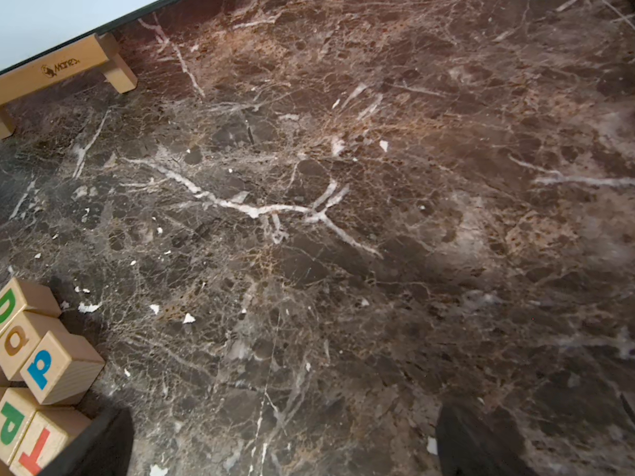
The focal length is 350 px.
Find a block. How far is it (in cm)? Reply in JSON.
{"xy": [61, 369], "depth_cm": 20.9}
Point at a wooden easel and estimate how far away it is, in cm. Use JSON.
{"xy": [93, 52], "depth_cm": 29.0}
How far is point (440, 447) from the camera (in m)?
0.092
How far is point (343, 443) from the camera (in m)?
0.174
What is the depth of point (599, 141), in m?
0.189
